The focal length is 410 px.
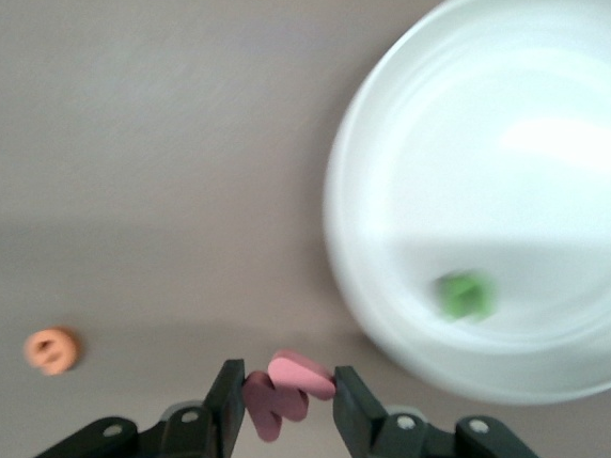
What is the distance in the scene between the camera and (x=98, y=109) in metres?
0.224

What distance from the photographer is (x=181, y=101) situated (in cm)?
22.0

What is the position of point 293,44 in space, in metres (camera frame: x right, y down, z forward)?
(-0.006, -0.094, 0.211)

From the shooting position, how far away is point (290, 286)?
0.227m

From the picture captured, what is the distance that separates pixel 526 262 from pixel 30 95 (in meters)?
0.276

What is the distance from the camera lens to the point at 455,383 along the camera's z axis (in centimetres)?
20.6

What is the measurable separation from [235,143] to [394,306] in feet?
0.389

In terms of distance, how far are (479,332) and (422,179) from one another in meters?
0.086

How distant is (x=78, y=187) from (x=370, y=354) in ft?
0.608

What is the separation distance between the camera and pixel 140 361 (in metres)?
0.241

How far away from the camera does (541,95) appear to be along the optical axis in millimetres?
195

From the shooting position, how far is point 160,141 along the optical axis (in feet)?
0.732

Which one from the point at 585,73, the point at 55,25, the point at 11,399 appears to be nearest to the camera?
the point at 585,73

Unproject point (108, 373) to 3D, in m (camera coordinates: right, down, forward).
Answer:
(-0.115, 0.085, 0.244)

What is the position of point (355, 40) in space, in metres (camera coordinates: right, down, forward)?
(0.025, -0.095, 0.208)

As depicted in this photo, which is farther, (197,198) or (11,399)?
(11,399)

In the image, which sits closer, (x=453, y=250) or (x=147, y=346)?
(x=453, y=250)

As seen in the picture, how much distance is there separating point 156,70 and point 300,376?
17.1 cm

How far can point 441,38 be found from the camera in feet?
0.611

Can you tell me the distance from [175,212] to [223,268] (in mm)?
40

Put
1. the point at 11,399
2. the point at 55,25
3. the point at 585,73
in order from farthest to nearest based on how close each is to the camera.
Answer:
the point at 11,399 → the point at 55,25 → the point at 585,73

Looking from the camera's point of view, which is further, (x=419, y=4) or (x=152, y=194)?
(x=152, y=194)

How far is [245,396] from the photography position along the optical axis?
151 mm
